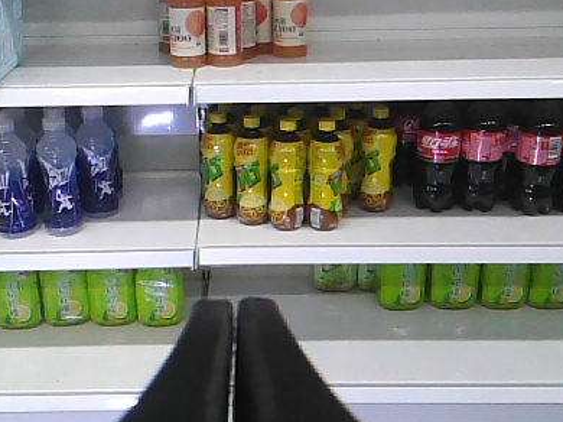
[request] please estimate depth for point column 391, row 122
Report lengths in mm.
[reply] ~1194 mm
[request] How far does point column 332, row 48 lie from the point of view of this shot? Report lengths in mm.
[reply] ~1202 mm
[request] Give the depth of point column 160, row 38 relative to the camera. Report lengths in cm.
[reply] ~134.8 cm
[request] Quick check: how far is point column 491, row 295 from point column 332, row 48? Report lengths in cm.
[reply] ~66.7 cm
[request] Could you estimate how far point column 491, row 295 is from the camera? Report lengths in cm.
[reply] ~154.6 cm
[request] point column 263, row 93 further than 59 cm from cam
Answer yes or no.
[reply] yes
